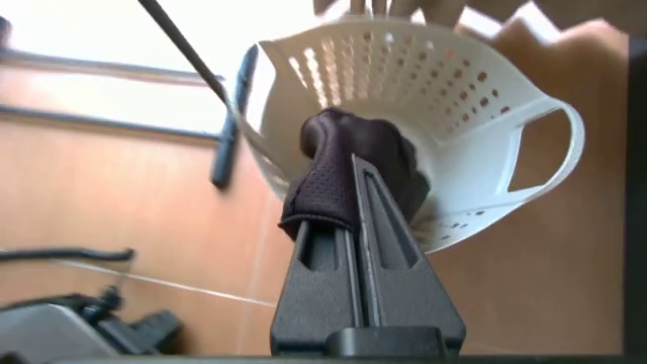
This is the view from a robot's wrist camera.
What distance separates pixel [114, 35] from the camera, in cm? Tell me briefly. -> Roughly 93.6 centimetres.
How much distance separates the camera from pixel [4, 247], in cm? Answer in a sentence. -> I'd estimate 83.1 centimetres.
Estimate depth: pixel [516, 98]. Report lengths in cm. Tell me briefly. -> 50.3 centimetres from the camera.
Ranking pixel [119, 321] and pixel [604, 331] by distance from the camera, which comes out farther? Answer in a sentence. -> That's pixel [604, 331].
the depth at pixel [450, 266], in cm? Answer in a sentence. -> It's 73.1 centimetres away.
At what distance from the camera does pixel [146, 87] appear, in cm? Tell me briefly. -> About 88.9 centimetres.
